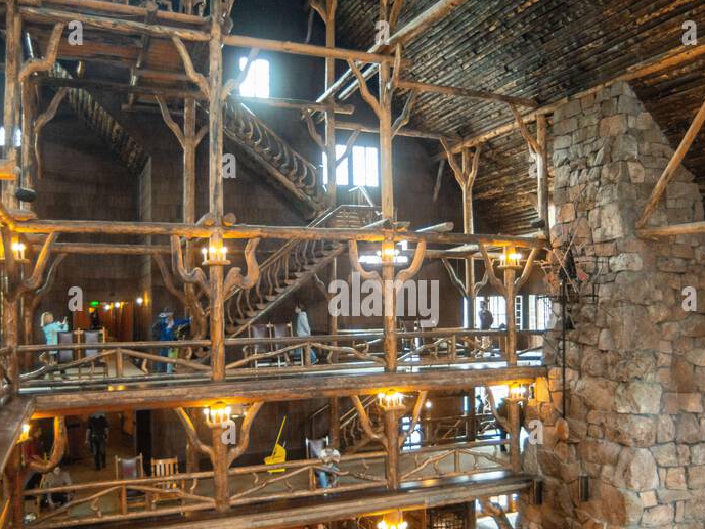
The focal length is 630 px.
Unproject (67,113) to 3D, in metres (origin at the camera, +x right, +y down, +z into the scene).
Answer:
(-7.52, -3.89, 17.82)

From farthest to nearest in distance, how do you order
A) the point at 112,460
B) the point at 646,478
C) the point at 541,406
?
the point at 112,460
the point at 541,406
the point at 646,478

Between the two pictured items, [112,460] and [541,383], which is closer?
[541,383]

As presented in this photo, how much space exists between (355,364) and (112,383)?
532 cm

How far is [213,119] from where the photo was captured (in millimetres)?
10642

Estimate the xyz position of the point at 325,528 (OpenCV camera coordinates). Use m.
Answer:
(-0.62, 6.18, 14.10)

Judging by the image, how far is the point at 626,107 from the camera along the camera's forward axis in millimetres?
11774

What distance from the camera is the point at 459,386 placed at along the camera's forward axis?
11.9 meters

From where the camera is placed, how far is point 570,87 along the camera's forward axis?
12834mm

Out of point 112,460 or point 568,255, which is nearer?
point 568,255

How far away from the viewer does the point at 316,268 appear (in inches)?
591

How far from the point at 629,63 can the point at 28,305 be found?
454 inches

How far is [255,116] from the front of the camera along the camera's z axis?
15.8 metres

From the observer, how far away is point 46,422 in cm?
1802

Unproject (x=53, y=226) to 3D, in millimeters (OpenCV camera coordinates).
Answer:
(-4587, -524, 10142)

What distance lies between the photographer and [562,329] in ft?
40.2

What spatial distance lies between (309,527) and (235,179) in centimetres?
886

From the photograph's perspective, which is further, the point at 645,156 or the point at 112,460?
the point at 112,460

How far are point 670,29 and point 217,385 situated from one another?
31.1ft

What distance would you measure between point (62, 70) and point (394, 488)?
10966 mm

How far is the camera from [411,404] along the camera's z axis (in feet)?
53.3

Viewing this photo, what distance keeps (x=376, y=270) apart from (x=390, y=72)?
5.31m

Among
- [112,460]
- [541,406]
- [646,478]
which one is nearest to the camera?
[646,478]
